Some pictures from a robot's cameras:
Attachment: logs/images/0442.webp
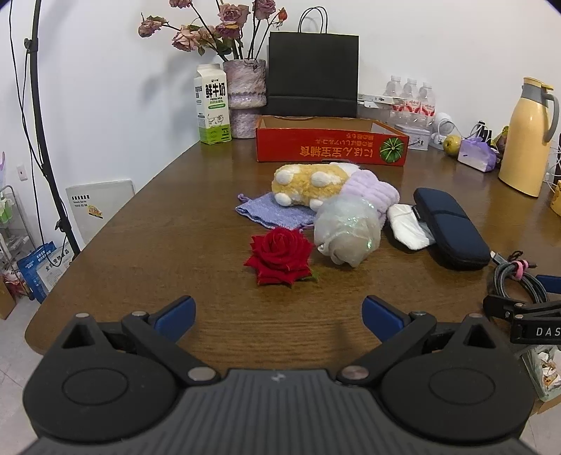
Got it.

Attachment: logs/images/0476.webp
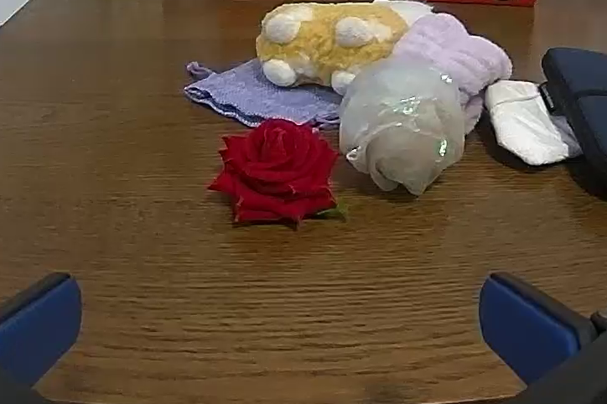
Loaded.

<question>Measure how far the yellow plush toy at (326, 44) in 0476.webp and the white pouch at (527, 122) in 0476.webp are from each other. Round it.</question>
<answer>approx 0.13 metres</answer>
